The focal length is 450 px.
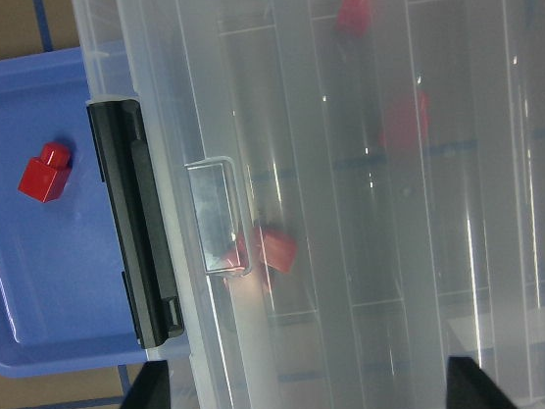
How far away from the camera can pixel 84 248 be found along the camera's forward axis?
1.608ft

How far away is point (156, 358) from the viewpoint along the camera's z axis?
268mm

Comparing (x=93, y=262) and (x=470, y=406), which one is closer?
(x=470, y=406)

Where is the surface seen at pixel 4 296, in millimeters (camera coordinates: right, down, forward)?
(-299, 103, 504)

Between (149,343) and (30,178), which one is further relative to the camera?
(30,178)

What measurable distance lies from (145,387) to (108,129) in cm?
14.7

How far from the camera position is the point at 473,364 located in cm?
13.6

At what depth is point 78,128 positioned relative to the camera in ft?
1.534

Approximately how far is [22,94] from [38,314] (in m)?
0.239

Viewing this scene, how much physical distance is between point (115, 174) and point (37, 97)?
0.969 ft

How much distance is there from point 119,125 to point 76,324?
0.353 m

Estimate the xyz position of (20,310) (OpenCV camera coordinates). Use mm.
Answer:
(-282, 119, 507)

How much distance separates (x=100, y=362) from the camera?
49.6 centimetres

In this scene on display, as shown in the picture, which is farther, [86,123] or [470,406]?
[86,123]

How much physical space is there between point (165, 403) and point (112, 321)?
39.6 centimetres

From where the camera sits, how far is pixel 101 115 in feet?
0.759

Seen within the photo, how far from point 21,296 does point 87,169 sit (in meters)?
0.166

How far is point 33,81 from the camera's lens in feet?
1.487

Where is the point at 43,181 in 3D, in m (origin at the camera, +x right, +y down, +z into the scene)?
(-0.234, -0.023, 0.462)

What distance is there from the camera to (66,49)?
438 millimetres

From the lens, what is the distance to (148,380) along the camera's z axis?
131 millimetres

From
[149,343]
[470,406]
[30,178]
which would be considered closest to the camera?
[470,406]

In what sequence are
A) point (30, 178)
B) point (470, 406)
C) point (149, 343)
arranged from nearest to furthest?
point (470, 406)
point (149, 343)
point (30, 178)
